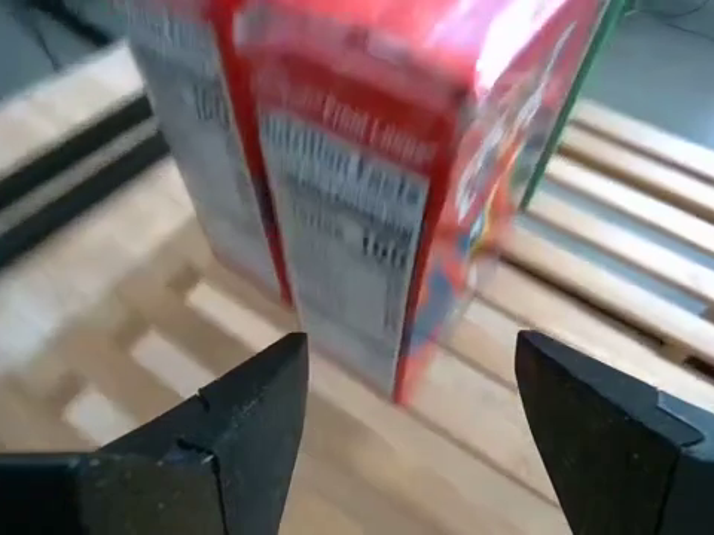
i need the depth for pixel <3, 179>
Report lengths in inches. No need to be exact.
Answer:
17
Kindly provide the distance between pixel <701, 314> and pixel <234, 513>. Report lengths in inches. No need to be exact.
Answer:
8
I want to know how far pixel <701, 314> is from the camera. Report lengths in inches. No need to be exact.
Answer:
7
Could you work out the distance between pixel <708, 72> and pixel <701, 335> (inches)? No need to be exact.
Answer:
105
